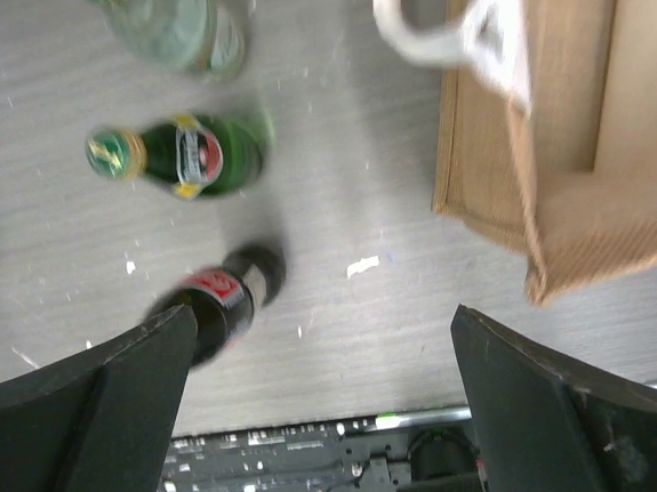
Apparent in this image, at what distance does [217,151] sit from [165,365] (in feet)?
0.738

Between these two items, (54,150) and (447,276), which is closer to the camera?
(447,276)

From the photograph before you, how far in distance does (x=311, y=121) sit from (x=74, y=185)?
0.247m

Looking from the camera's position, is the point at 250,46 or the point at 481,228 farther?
the point at 250,46

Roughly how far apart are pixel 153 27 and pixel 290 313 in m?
0.266

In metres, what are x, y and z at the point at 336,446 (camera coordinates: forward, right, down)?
(0.458, 0.008, 0.209)

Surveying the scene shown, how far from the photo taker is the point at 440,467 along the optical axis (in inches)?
14.66

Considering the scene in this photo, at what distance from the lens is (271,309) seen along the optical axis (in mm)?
441

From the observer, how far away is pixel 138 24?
0.906 ft

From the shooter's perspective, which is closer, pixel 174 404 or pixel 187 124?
pixel 174 404

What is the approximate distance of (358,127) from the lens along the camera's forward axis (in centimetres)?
39.8

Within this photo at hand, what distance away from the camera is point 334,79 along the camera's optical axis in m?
0.393

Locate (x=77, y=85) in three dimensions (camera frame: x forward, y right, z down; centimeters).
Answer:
(42.7, -23.8, -15.3)

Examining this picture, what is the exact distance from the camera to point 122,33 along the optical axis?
0.289 m

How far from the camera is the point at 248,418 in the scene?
467mm

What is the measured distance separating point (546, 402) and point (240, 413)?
1.420ft

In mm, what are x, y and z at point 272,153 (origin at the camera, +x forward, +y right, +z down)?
(413, -51, -84)

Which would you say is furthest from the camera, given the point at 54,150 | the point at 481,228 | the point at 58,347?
the point at 58,347

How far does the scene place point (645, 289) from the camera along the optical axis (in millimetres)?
387

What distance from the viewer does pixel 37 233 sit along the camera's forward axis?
1.518 ft

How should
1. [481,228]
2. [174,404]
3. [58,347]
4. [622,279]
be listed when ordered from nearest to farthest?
[174,404]
[481,228]
[622,279]
[58,347]

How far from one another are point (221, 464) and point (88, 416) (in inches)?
17.93

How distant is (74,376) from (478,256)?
0.367 metres
